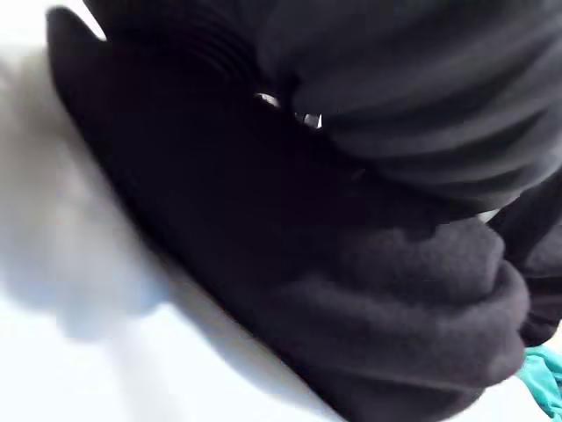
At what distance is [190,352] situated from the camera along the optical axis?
0.08 metres

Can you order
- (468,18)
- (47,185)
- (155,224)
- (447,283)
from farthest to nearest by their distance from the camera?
1. (47,185)
2. (155,224)
3. (447,283)
4. (468,18)

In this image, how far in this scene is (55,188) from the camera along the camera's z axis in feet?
0.35

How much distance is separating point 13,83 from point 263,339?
137 mm

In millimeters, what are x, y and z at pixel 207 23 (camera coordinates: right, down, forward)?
(-19, -47, 63)

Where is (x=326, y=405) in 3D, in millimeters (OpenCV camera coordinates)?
(11, 55, 78)

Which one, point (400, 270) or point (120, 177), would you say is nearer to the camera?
point (400, 270)

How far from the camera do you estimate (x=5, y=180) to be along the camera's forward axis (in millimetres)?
86

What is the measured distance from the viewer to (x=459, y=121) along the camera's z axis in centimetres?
4.5

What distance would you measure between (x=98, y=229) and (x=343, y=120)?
10.6 cm

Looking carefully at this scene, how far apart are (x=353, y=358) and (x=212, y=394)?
4.0 cm

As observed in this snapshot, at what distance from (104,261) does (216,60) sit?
77 mm

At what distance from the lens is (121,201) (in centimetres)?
13.1

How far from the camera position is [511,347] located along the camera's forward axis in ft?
0.20

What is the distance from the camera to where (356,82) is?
4.6cm

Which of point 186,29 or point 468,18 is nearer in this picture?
point 468,18

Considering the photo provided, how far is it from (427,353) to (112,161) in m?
0.11

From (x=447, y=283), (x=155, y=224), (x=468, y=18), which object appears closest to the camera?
(x=468, y=18)

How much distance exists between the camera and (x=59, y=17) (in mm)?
107

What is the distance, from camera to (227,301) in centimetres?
7.7

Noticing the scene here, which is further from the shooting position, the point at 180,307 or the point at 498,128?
the point at 180,307

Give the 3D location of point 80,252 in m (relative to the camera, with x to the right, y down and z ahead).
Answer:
(-0.072, 0.012, 0.091)

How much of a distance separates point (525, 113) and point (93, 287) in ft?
0.36
